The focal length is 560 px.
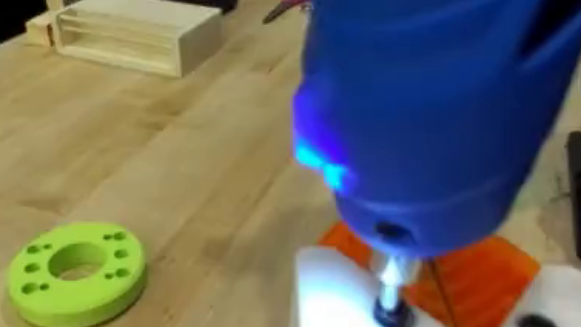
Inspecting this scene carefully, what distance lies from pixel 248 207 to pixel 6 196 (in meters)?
0.202

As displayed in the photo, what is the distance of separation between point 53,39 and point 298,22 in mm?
347

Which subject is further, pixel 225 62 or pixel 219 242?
pixel 225 62

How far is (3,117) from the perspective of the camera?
0.569 metres

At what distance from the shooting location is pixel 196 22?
682 mm

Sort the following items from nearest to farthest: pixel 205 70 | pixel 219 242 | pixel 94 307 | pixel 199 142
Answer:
pixel 94 307
pixel 219 242
pixel 199 142
pixel 205 70

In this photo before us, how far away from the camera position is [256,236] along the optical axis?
432 millimetres

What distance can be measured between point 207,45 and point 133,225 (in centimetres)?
33.9

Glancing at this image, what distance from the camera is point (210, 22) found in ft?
2.315

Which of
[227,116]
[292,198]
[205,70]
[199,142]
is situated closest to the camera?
[292,198]

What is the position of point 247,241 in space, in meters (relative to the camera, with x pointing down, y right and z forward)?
(0.059, -0.033, 0.426)

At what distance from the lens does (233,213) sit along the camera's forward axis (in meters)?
0.455

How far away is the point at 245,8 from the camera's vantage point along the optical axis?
89.3cm

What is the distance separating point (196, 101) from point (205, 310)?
1.003 ft

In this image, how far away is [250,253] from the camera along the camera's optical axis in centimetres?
41.5

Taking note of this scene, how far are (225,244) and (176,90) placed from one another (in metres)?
0.274

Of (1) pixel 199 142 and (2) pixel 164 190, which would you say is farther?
(1) pixel 199 142

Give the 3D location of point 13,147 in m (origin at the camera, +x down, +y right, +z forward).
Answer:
(-0.015, -0.264, 0.524)

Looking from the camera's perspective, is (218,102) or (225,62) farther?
(225,62)

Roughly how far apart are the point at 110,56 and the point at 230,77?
0.157 m

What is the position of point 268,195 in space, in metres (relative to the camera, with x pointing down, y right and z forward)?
(0.027, -0.019, 0.477)

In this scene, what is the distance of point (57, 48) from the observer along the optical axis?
717 mm

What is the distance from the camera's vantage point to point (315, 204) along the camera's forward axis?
470 millimetres
